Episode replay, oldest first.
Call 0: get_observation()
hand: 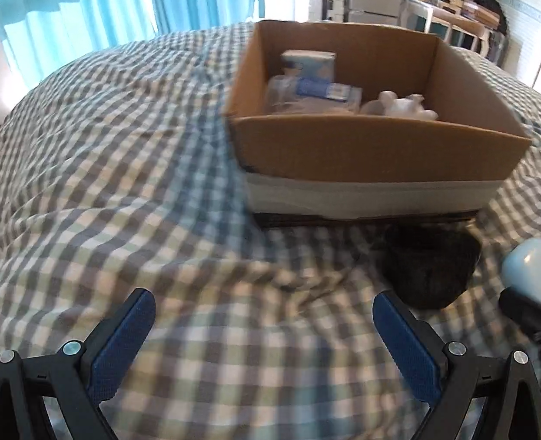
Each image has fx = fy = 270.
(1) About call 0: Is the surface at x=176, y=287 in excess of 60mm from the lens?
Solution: Yes
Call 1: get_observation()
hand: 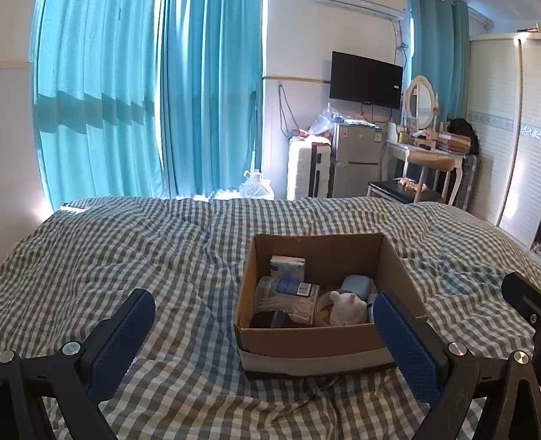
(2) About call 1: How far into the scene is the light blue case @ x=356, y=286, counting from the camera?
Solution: Roughly 412mm from the viewpoint.
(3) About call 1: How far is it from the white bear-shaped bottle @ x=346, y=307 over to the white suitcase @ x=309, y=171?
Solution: Approximately 1743mm.
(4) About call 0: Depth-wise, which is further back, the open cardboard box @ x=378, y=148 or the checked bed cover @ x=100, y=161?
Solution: It's the checked bed cover.
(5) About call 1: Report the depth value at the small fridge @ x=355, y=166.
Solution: 2065mm.
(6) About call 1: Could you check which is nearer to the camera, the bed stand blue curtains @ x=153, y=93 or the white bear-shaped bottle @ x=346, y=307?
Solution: The white bear-shaped bottle is closer.
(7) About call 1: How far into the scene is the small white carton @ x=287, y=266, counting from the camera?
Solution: The small white carton @ x=287, y=266 sits about 406mm away.
